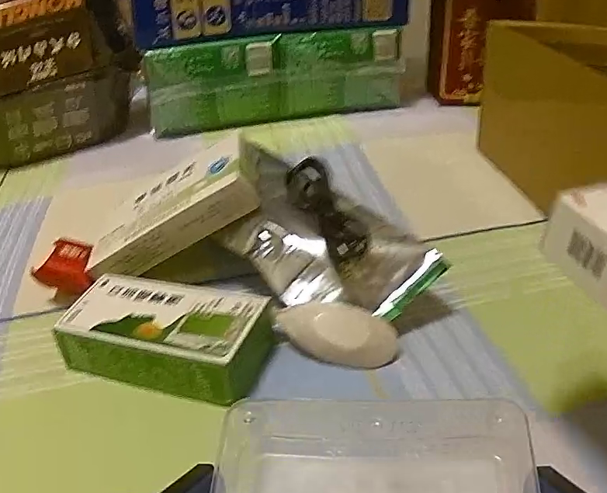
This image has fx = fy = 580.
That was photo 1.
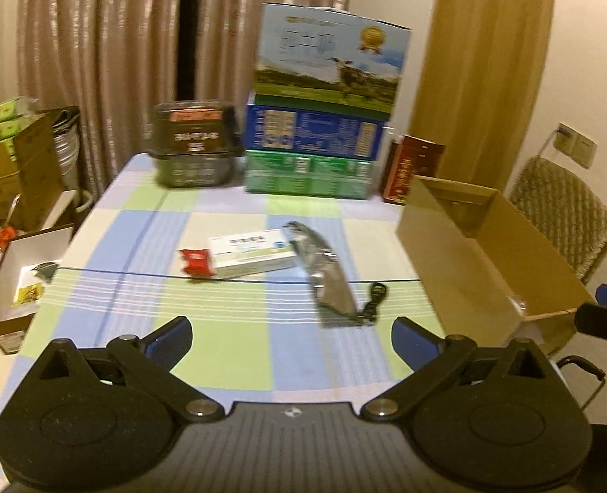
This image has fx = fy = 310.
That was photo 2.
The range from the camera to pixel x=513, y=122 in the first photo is 46 centimeters.
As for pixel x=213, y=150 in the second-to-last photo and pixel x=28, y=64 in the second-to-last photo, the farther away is pixel x=28, y=64 in the second-to-last photo.
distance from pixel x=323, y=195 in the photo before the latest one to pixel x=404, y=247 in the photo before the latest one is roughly 6 centimeters
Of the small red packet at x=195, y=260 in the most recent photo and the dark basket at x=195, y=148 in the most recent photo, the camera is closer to the small red packet.
